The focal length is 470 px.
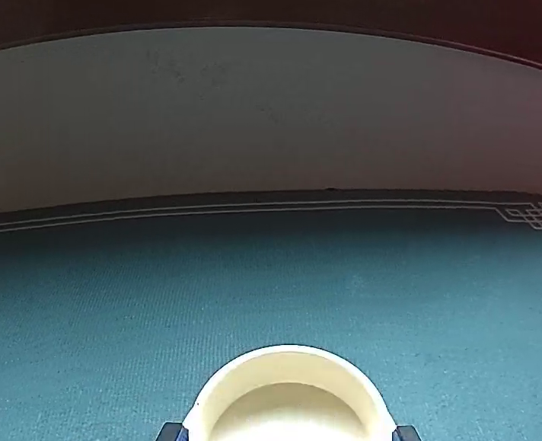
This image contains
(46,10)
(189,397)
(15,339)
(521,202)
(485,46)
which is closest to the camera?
(189,397)

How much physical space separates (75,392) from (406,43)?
354 millimetres

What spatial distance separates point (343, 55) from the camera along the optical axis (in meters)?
0.37

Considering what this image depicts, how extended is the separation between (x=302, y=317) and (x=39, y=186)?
0.861 feet

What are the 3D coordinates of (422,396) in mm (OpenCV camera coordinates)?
(81, 90, 225)

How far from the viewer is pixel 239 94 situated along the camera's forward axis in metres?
0.38

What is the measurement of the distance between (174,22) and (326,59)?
124 millimetres

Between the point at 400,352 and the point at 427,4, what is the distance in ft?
0.90

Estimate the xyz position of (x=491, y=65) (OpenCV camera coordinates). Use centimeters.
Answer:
(19.7, -15.1, 38.2)

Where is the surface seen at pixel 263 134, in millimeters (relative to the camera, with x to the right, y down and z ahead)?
(-6, -74, 396)

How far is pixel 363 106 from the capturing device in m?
0.39

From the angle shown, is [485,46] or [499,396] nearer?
[499,396]

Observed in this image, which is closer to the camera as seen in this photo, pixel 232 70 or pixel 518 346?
pixel 518 346

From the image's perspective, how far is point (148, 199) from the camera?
0.40m

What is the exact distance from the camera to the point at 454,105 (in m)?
0.40

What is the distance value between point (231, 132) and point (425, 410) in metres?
0.27

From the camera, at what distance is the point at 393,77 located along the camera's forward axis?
382mm

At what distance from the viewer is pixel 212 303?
28.6 cm

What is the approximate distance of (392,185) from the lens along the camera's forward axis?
1.443ft

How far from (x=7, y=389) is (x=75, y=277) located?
10.2 cm

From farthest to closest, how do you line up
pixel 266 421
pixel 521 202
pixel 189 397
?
pixel 521 202 → pixel 189 397 → pixel 266 421

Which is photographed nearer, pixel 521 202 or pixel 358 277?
pixel 358 277

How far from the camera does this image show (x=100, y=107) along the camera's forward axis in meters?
0.36
